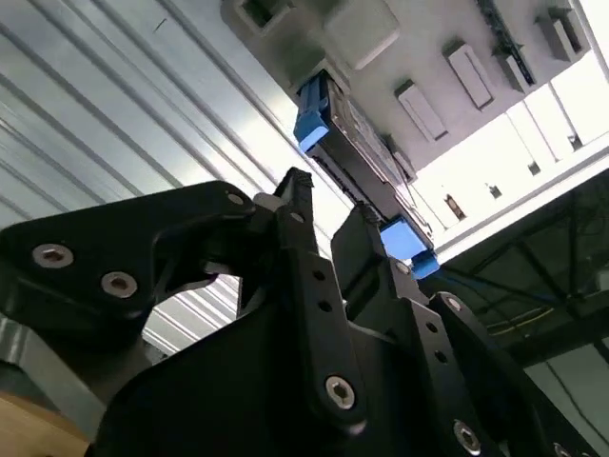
Tell me whether pixel (296,267) is closer to the camera than pixel (594,32).
Yes
Pixel (507,247) — depth?
Roughly 132.2cm
What is the depth value of pixel (108,35)?
Roughly 31.2cm
Which one is closer to the lens, pixel (226,206) or pixel (413,220), in this image?
Pixel (226,206)
distance from camera to pixel (486,228)?
Roughly 39.8cm
